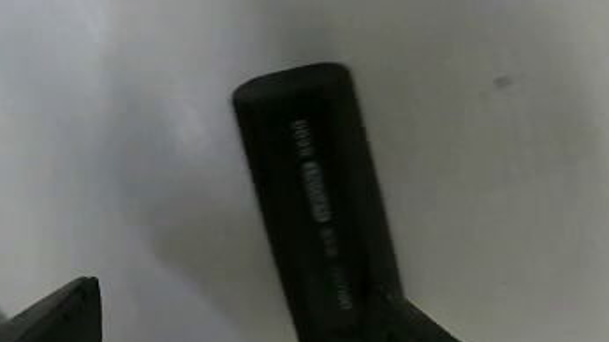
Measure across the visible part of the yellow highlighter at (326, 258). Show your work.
Real span ≈ 2.5 cm
Endpoints: (279, 271), (390, 243)
Span in the image = √((390 − 279)² + (271 − 243)²) = 114 px
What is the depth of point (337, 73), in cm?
13.0
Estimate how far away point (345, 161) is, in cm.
13.5
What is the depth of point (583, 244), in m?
0.16
